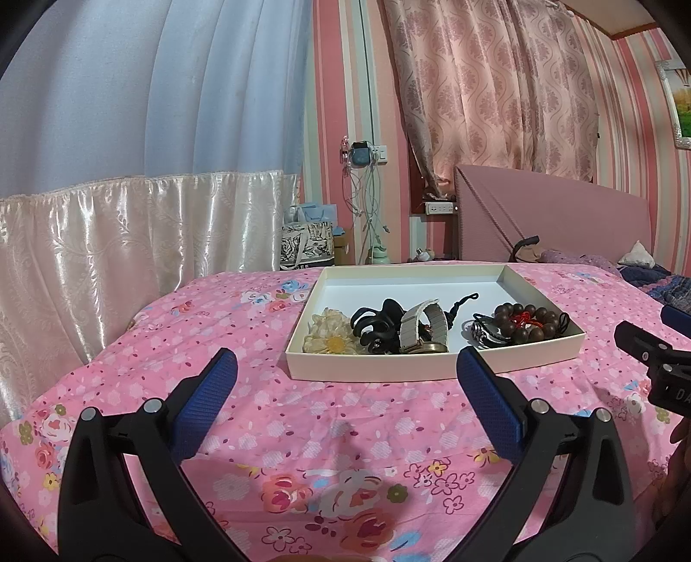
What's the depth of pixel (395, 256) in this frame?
136.3cm.

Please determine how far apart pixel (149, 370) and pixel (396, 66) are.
146.6cm.

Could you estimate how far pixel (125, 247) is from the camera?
31.2cm.

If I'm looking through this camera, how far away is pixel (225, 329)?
31.6cm.

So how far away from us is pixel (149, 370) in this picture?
20.4cm.

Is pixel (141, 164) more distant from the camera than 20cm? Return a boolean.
True

